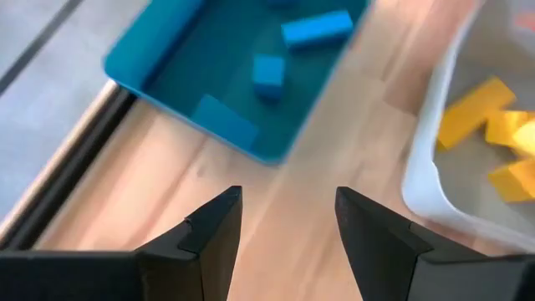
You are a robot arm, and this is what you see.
The side of the image the white bin near (x=500, y=55) must move toward to reach the blue block near (x=326, y=28) is the left.
Which way the yellow block near (x=466, y=114) moves to reach the blue block near (x=326, y=28), left or right in the image: left.
The answer for where the blue block near (x=326, y=28) is vertically in the image relative to the yellow block near (x=466, y=114) is up.
Sliding the yellow block near (x=466, y=114) over to the white bin near (x=500, y=55) would move it in the image in this vertical direction: up.
